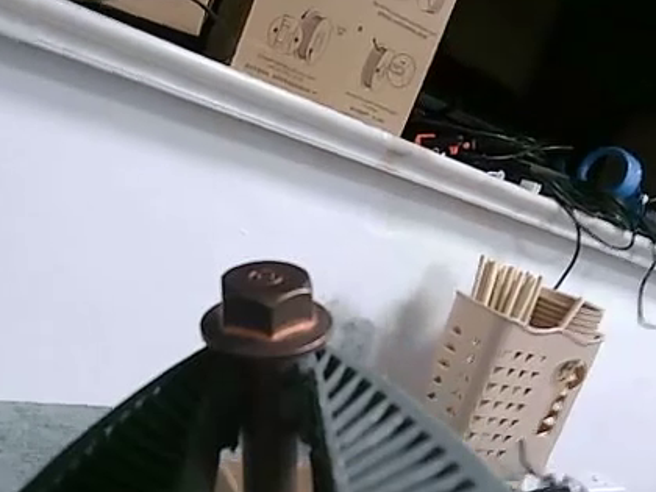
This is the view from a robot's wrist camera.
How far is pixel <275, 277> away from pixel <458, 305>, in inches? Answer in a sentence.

The real-world distance between pixel <275, 277> and pixel <458, 305> is approximately 20.3 inches.

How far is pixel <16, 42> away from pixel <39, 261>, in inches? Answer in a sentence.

The real-world distance between pixel <16, 42> and pixel <39, 261> is approximately 5.5 inches.

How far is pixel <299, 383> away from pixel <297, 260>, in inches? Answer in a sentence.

The real-world distance between pixel <299, 383> and pixel <297, 260> is approximately 18.5 inches.

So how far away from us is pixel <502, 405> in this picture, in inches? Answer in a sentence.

In camera coordinates, pixel <502, 405> has a depth of 23.4 inches.

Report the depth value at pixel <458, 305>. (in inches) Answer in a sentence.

The camera sees pixel <458, 305> at a depth of 24.1 inches.

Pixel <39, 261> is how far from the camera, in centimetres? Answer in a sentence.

Seen from the camera, pixel <39, 261> lies at a depth of 45.7 centimetres.

